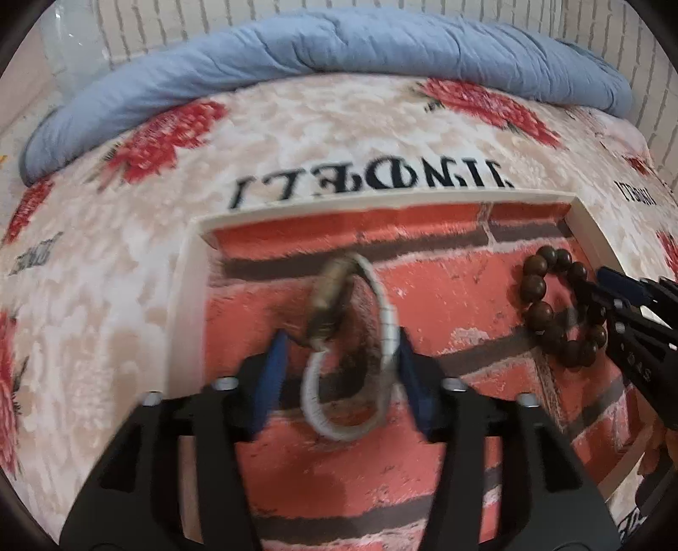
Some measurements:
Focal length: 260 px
Prompt: Find which of the brick-printed tray seen at (187, 297) and the point at (384, 481) lies farther from the camera.
Response: brick-printed tray seen at (187, 297)

Prompt: Depth estimate for the point at (304, 420), please. Measure in cm. Just the number.
Response: 11.4

Prompt: Who's farther from the camera here, the point at (452, 127) or the point at (382, 51)?
Response: point at (382, 51)

